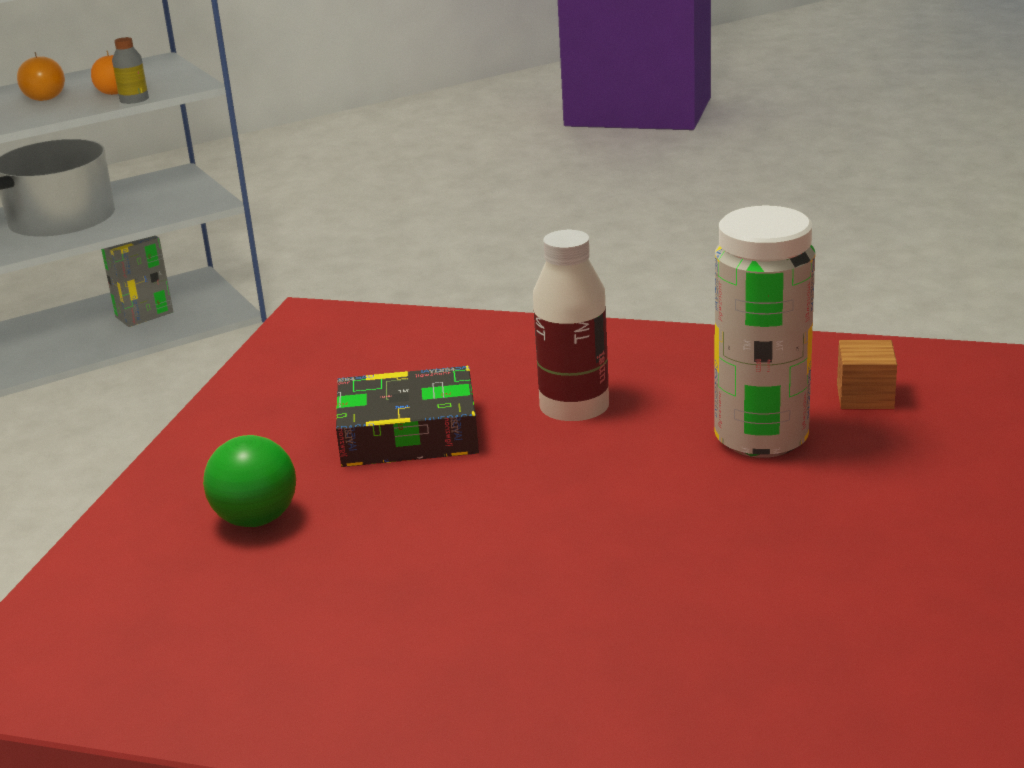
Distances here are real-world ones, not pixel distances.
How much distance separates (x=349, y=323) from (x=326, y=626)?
39.2 cm

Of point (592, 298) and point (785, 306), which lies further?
point (592, 298)

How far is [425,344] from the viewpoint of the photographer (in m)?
1.14

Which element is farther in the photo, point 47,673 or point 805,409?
point 805,409

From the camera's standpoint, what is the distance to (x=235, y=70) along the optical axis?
3.81 metres

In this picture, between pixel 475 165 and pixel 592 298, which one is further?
pixel 475 165

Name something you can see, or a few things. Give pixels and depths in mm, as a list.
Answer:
- block (866, 374): 996 mm
- ball (249, 481): 895 mm

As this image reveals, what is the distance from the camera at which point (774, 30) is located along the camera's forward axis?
4.44m

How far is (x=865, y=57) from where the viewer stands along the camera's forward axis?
4140mm

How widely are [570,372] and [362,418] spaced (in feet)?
0.47

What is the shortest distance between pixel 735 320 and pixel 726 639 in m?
0.21

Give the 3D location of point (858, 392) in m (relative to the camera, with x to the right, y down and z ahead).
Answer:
(0.233, 0.006, 1.003)

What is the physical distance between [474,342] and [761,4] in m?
3.72

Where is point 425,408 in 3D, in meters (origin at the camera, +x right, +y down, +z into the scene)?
(-0.057, 0.016, 0.987)

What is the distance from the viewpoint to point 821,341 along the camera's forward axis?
3.616 feet

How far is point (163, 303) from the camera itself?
2.88 meters

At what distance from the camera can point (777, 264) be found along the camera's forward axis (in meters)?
0.90

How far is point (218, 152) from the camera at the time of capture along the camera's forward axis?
377.0cm
